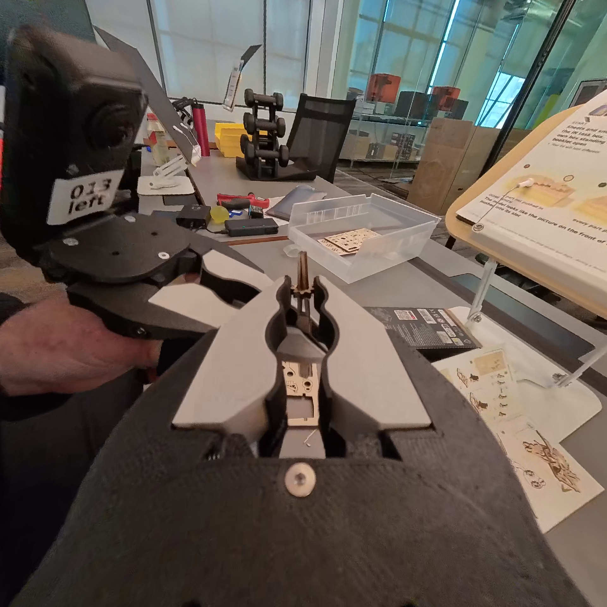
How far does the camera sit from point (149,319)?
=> That's 121 millimeters.
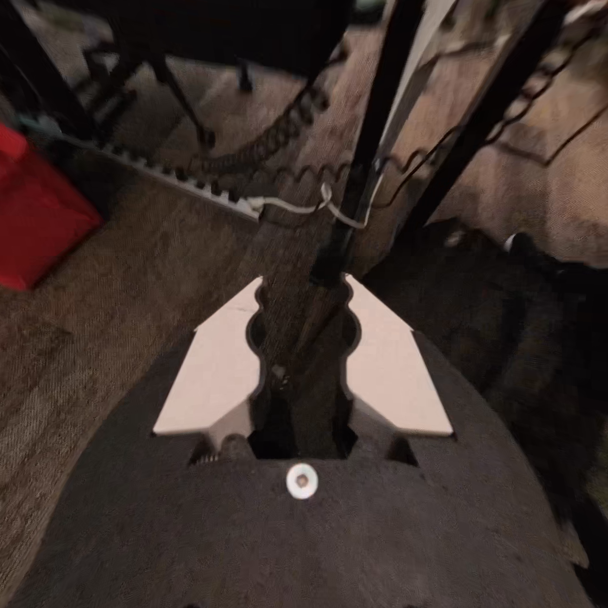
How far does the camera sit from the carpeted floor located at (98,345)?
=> That's 674 millimeters.
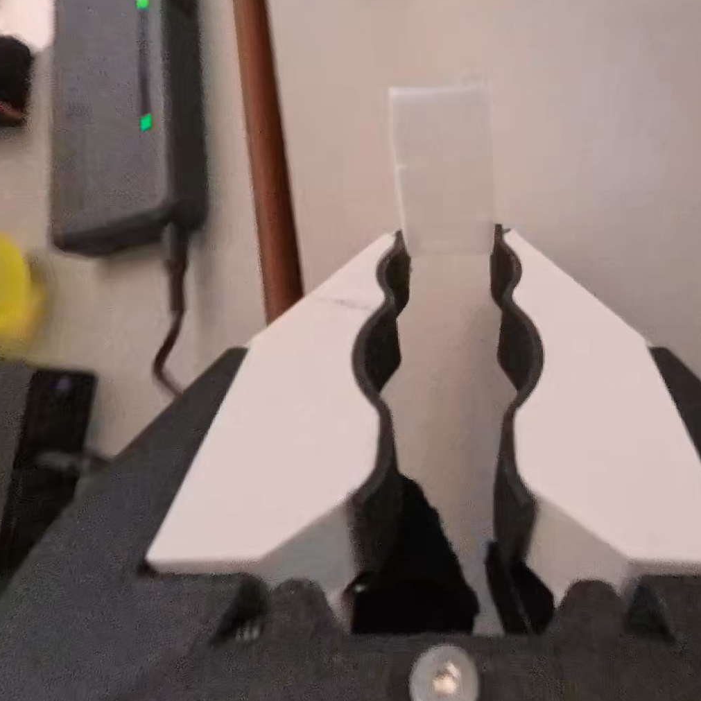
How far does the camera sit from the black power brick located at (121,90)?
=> That's 224 millimeters.
